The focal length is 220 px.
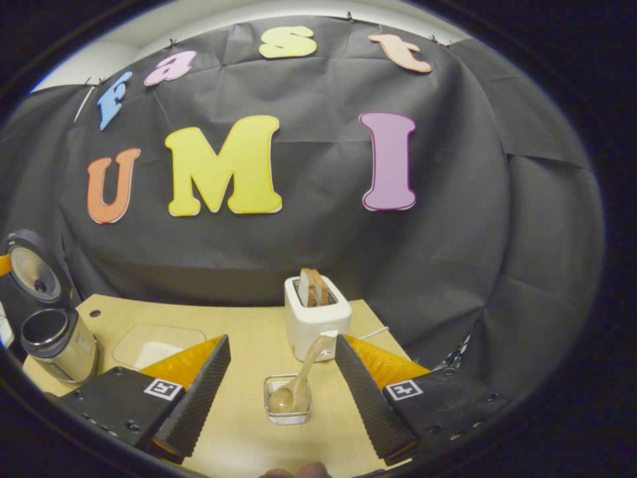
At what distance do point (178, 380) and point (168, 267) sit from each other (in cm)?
67.3

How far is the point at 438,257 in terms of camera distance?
621 mm

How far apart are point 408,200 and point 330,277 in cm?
34.1

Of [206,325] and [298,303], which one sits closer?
[298,303]

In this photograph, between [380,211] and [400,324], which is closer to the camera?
[380,211]

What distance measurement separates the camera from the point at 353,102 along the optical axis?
1.693 feet

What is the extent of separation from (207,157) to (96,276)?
2.694 feet

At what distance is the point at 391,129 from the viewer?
50.2cm

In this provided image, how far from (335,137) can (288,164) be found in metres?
0.153

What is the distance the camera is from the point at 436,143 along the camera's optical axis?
537 millimetres

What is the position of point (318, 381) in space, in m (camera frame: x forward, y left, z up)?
(0.366, -0.016, -0.333)

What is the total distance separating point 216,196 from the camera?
544 mm

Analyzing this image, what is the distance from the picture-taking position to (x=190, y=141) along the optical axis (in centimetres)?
50.0

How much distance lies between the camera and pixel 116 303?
57.2 cm

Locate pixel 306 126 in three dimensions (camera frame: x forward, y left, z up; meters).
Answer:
(0.521, 0.016, 0.346)

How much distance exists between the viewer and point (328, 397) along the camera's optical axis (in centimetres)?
32.0

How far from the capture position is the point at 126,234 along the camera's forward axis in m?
0.545

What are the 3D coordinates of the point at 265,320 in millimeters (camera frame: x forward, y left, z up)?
(605, 153, -278)

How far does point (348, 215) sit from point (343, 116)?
0.320 m

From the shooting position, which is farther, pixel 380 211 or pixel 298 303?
pixel 380 211

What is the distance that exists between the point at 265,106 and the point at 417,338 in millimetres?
960
